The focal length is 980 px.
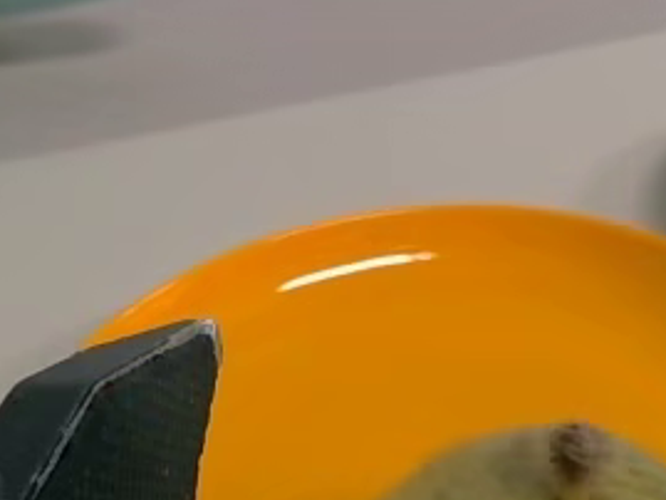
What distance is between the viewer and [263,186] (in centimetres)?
31.2

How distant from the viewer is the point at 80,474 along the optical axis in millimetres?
73

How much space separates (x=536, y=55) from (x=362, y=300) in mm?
182

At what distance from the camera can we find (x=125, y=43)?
15.92 inches

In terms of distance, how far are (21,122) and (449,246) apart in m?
0.174

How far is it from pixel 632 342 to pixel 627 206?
0.073 metres

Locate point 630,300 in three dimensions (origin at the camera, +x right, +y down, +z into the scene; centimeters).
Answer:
(7.5, 1.3, 24.2)

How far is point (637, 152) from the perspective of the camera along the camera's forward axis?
0.323 m

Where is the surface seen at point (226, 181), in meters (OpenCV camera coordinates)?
(-0.032, -0.021, 0.316)

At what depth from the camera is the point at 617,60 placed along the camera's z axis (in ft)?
1.256

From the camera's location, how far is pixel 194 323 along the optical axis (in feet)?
0.329

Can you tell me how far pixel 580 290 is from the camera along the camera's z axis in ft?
0.809

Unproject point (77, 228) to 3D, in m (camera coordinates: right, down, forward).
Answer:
(-0.073, -0.006, 0.296)

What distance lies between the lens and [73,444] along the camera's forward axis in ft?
0.237

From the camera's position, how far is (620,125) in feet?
1.108
